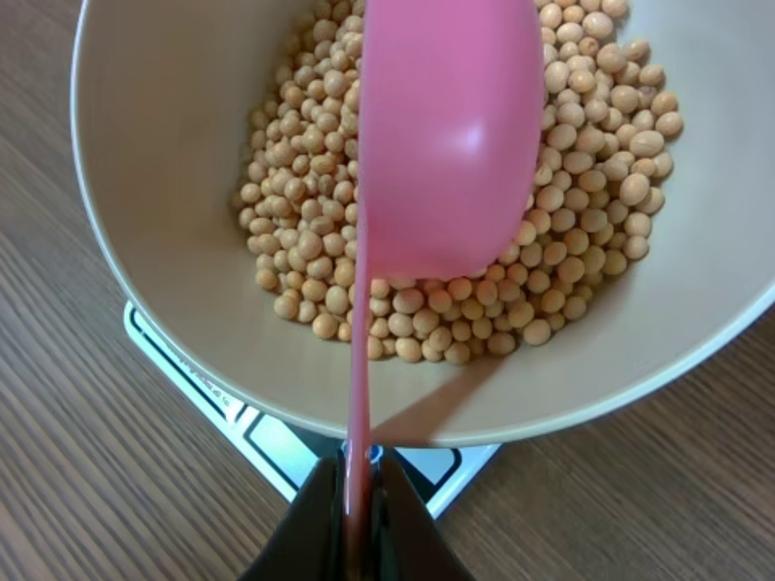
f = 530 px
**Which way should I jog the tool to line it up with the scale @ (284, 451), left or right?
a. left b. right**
a

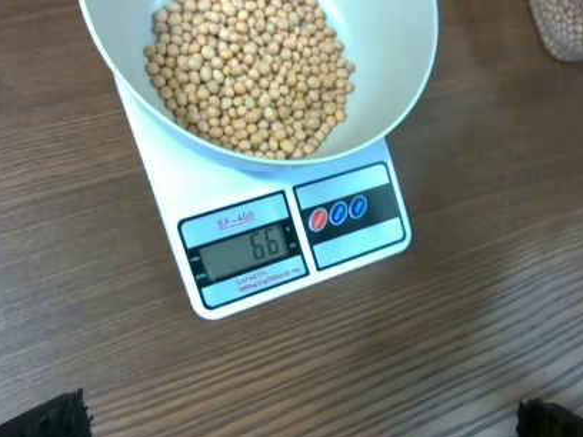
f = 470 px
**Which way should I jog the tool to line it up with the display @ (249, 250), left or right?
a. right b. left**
b

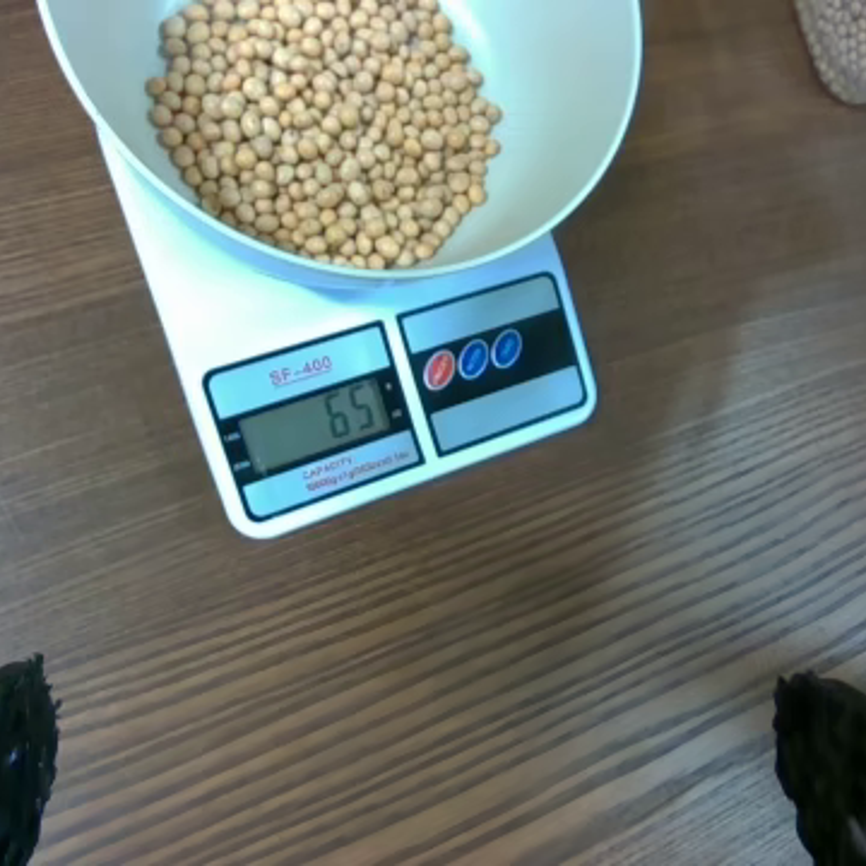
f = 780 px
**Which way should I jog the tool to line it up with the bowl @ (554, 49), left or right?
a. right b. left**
a

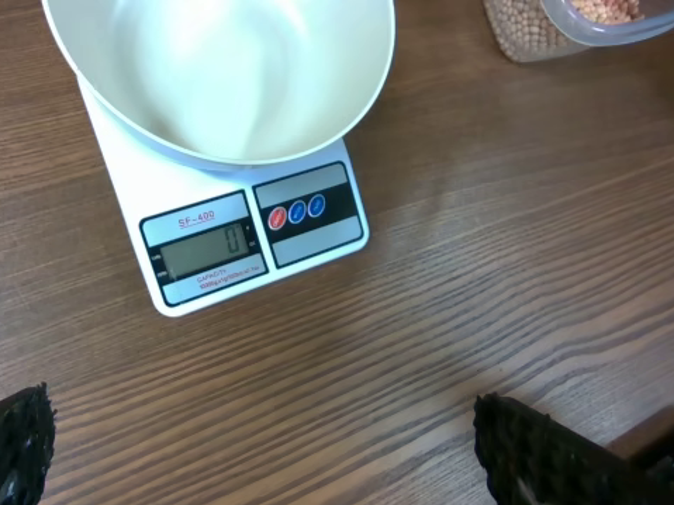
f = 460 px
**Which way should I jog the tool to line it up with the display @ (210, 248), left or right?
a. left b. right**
a

